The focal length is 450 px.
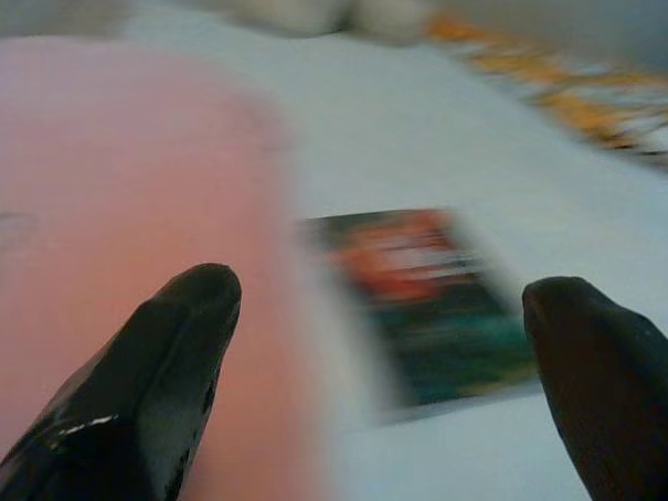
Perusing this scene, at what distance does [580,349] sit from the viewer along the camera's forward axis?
3.03 inches

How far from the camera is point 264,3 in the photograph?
38.61 inches

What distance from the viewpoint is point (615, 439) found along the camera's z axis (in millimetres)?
68

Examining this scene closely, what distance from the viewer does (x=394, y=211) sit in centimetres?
46.7

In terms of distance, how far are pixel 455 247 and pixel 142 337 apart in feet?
1.28

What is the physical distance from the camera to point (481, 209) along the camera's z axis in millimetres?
514

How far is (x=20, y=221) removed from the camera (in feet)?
0.62

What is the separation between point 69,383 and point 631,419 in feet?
0.26

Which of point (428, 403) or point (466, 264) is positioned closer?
point (428, 403)

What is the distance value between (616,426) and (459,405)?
0.24 m

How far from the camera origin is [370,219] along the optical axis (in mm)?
442

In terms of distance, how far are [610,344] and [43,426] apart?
0.08 m

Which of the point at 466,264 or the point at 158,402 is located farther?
the point at 466,264

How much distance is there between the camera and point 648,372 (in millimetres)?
63

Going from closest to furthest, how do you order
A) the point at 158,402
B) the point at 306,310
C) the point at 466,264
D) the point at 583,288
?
the point at 158,402, the point at 583,288, the point at 306,310, the point at 466,264

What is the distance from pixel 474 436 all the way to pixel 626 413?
243mm

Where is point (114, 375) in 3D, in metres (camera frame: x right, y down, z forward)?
(-0.030, 0.017, 0.062)

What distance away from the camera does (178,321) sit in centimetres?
7.2

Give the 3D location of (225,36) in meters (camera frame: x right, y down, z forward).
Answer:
(-0.216, -0.426, 0.908)

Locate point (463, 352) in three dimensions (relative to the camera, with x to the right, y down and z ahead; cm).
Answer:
(9.4, 7.4, 32.5)

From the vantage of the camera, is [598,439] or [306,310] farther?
[306,310]

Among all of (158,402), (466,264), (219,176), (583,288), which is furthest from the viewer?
(466,264)

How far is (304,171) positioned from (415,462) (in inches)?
13.36
